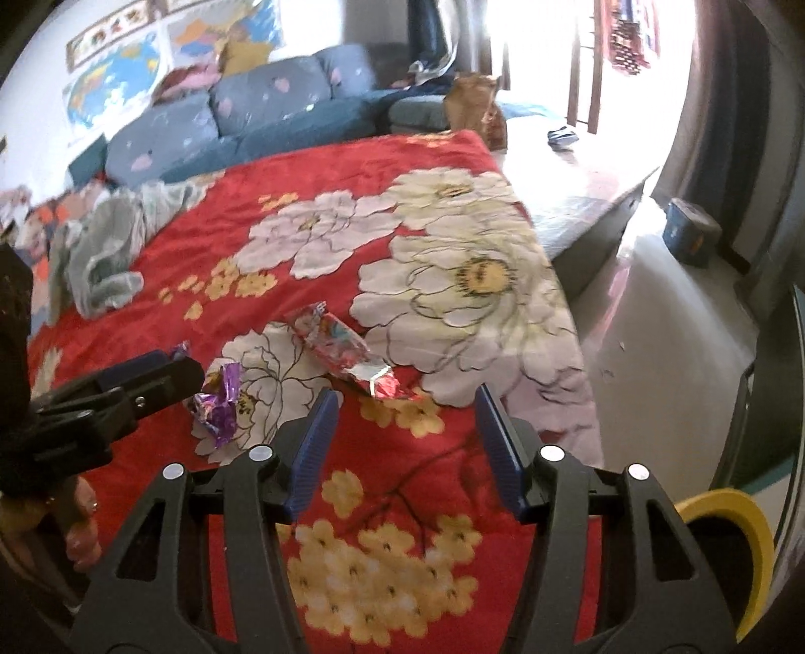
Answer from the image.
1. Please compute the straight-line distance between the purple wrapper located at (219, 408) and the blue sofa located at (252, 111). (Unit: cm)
Somewhere around 248.9 centimetres.
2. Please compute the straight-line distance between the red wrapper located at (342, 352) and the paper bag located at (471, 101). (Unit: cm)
Somewhere around 87.0 centimetres.
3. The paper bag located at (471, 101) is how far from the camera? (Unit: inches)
Looks like 27.8 inches.
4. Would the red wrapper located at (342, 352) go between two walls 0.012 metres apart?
No
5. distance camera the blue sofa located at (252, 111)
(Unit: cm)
About 173.7 centimetres.
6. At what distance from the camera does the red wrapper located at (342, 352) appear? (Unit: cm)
The camera is 16.3 centimetres from the red wrapper located at (342, 352).
